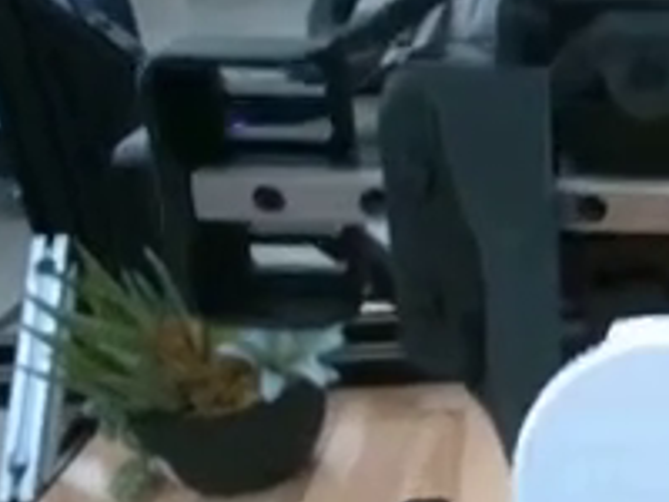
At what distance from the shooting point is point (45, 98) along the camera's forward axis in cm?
65.0

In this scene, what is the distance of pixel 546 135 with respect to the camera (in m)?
0.177

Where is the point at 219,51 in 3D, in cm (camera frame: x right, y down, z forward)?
(-1.9, -3.5, 21.0)

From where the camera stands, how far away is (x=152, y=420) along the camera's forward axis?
0.559 metres

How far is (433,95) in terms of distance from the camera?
0.183 m

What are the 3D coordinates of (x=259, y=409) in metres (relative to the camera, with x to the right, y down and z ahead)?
(-0.033, 0.077, 0.543)

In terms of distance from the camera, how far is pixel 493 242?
165mm

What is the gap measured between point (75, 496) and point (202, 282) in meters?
0.416

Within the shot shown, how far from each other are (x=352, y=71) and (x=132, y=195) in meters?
0.461

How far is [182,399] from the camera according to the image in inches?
21.65

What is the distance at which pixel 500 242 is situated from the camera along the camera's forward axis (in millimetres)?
165

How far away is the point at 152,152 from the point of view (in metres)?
0.213

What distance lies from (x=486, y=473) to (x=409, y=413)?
9.0 centimetres

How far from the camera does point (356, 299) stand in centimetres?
23.1

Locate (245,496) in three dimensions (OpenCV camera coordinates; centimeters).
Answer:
(-4.3, 12.6, 57.7)
